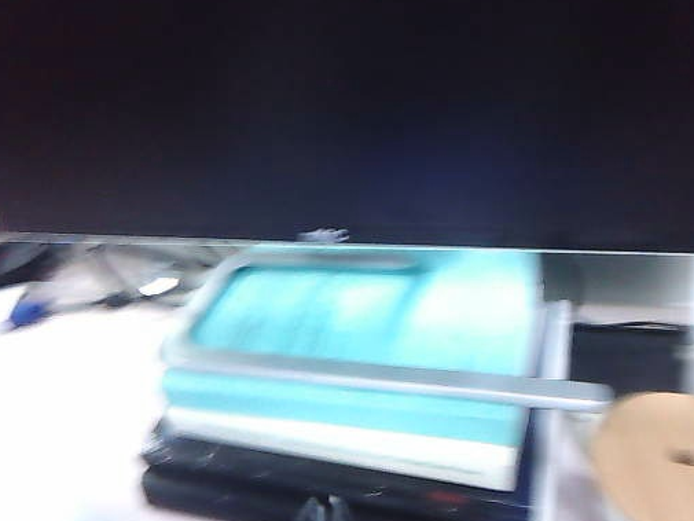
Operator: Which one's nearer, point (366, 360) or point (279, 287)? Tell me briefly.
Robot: Comparing point (366, 360) and point (279, 287), the smaller distance from the camera belongs to point (366, 360).
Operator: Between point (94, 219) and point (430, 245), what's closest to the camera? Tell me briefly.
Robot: Of point (94, 219) and point (430, 245), the shallower in depth is point (430, 245).
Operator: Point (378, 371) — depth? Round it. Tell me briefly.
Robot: In camera coordinates, point (378, 371) has a depth of 42 centimeters.
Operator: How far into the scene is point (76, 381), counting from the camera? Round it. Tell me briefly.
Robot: The z-distance from the camera to point (76, 381) is 62 centimeters.
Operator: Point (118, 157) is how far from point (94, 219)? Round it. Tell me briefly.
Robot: The 3D distance between point (94, 219) and point (118, 157) comes to 7 centimeters.
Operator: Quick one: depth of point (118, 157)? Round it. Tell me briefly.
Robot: The camera is separated from point (118, 157) by 42 centimeters.
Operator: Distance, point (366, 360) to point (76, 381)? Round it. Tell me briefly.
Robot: Measured point to point, point (366, 360) and point (76, 381) are 33 centimeters apart.
